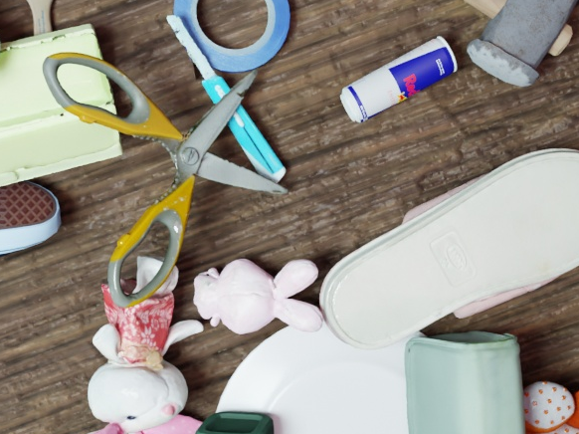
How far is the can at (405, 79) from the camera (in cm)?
75.5
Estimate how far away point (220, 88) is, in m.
0.740
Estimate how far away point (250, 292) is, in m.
0.744
